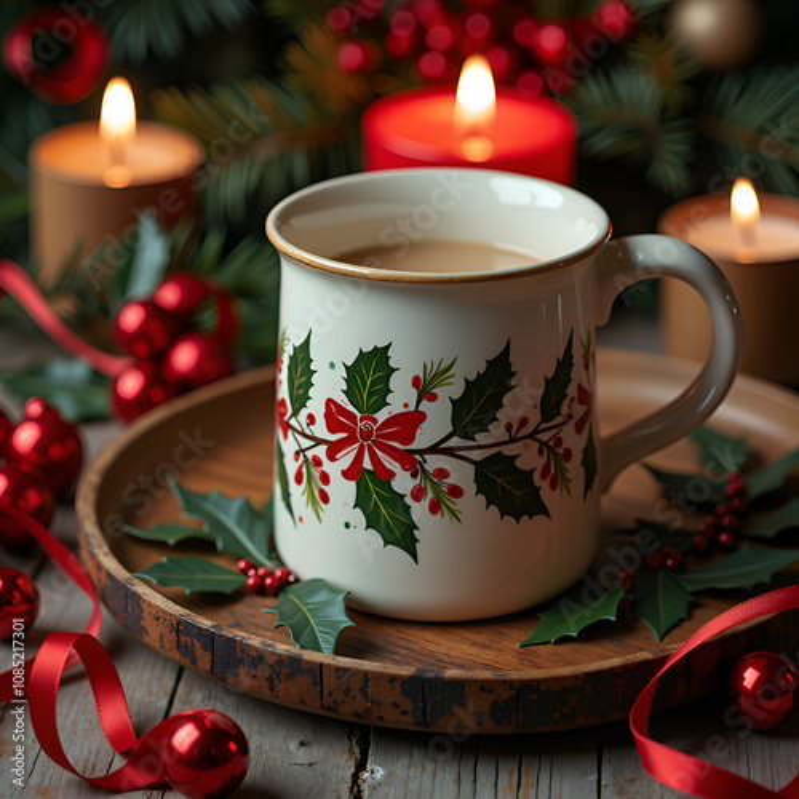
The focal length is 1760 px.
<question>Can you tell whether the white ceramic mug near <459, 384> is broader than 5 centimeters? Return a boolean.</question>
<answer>true</answer>
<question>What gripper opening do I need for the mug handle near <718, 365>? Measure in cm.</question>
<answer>approximately 3.6 centimeters</answer>
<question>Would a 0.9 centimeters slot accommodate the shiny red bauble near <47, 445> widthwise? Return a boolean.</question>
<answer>false</answer>
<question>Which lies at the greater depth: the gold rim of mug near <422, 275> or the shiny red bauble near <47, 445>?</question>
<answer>the shiny red bauble</answer>
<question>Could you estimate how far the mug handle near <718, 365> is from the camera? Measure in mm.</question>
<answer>approximately 446 millimeters</answer>
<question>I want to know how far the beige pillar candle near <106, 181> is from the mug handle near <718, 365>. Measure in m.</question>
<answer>approximately 0.273 meters</answer>
